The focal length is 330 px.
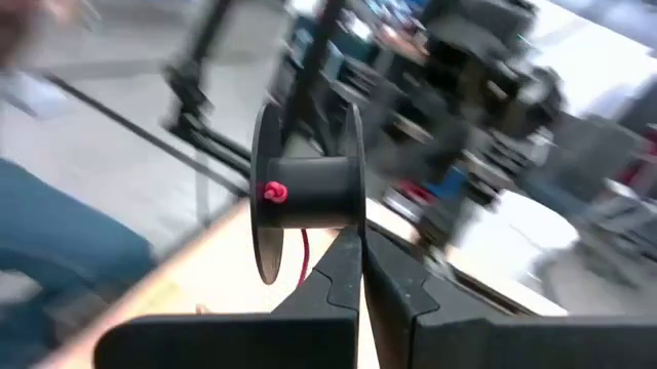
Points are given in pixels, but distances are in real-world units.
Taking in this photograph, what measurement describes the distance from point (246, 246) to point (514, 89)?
467 millimetres

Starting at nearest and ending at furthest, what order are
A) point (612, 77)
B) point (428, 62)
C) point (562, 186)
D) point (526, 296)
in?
point (428, 62), point (526, 296), point (562, 186), point (612, 77)

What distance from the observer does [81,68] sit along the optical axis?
2231 mm

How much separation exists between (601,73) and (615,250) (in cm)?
224.3

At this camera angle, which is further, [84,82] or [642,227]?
[642,227]

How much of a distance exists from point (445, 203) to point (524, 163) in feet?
1.287

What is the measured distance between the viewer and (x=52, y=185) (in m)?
1.415

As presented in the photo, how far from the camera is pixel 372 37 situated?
2.269 meters

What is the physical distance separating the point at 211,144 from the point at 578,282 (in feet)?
10.221

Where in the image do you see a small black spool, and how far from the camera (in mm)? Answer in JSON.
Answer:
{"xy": [307, 190], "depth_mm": 119}

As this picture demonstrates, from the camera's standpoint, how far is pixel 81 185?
4.847 ft

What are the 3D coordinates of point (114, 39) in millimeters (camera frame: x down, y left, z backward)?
(-1240, 1820, -2770)

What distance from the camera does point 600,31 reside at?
379.9cm

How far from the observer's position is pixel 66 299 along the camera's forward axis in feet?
1.140

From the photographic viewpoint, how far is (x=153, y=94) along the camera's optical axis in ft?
7.689

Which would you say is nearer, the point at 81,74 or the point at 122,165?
the point at 122,165

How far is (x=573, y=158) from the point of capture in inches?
102.78

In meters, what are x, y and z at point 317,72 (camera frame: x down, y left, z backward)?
(-0.206, 0.023, -0.598)
